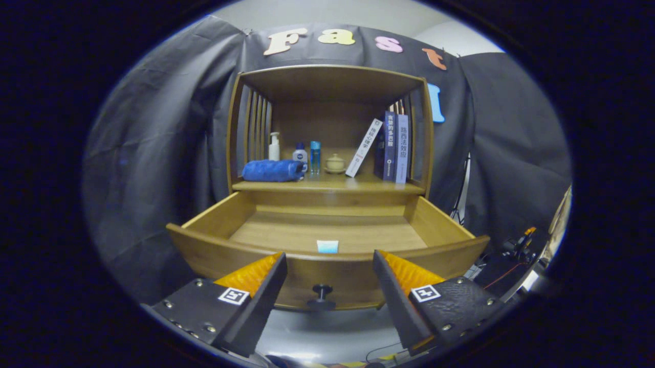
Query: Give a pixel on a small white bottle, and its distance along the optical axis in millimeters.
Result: x=300, y=153, 645 mm
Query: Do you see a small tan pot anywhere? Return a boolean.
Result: true
